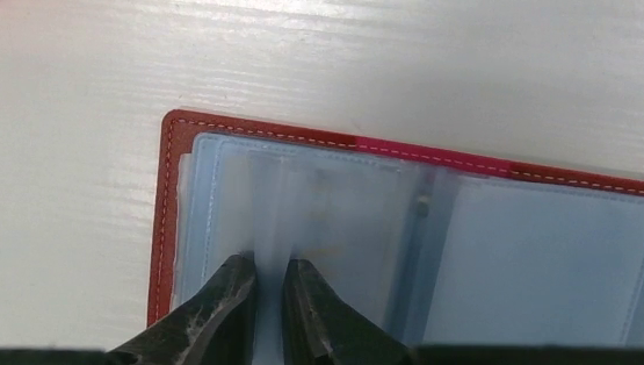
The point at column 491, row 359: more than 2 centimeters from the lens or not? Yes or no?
Yes.
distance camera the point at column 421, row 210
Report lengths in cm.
About 14.7 centimeters.
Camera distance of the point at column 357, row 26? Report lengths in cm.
About 14.3 centimeters.
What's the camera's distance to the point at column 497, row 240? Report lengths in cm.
About 14.5 centimeters.
